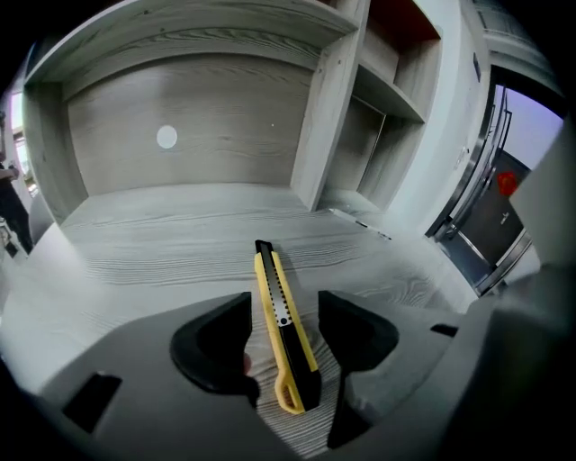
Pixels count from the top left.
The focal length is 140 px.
### At what distance from the camera does point [303, 189] appear, in meters?
0.289 m.

### At what distance from the camera does point [369, 158] appear, in meters?
0.374 m.

### At what distance from the camera does point [242, 157] appear, in meters?
0.281 m.

### At what distance from the camera does point [209, 132] appear, in meters?
0.226 m.

